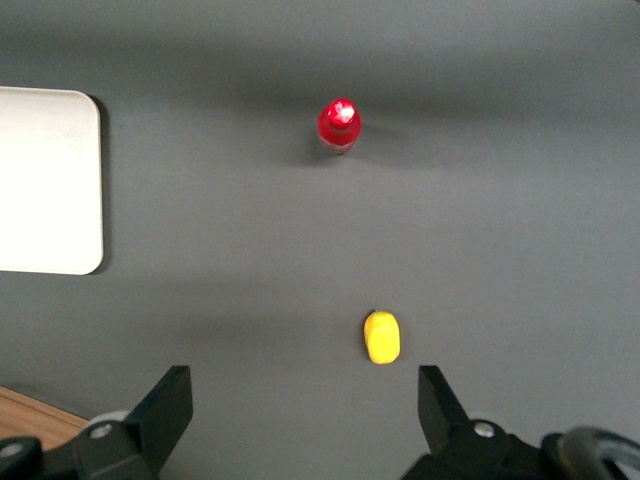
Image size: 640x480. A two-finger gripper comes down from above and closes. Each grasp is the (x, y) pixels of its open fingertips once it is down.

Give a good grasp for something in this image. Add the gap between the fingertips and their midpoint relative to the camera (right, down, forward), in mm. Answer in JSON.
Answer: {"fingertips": [[358, 334], [403, 332]], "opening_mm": 69, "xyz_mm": [84, 141, 583]}

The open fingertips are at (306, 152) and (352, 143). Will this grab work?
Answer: No

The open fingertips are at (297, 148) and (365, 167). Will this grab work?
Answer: No

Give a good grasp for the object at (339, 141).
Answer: [[312, 118], [363, 129]]

